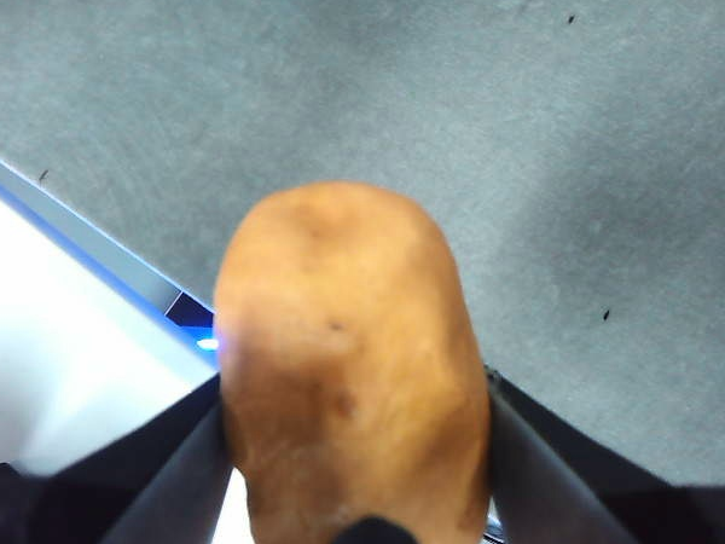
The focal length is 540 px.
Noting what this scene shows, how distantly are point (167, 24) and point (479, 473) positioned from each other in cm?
33.1

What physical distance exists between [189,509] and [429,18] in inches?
11.75

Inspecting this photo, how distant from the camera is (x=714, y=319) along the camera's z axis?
0.955 feet

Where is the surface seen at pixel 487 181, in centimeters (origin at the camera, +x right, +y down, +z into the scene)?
(7.1, -5.1, 31.0)

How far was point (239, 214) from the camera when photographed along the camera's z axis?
1.081ft

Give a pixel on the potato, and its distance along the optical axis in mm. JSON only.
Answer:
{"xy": [347, 372], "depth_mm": 88}

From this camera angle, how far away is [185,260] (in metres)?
0.333

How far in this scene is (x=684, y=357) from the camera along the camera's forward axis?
0.293 m

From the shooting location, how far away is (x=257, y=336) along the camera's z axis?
0.093 m

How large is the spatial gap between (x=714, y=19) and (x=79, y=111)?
373 millimetres

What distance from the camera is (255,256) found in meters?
0.097

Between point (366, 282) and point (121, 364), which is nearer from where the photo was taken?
point (366, 282)

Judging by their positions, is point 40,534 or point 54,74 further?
point 54,74

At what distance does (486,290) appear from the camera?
0.308 metres

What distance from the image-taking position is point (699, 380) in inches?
11.48

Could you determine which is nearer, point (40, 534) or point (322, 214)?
point (40, 534)

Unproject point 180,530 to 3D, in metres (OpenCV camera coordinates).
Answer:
(-0.030, 0.042, 0.090)

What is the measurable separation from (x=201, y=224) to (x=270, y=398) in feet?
0.849
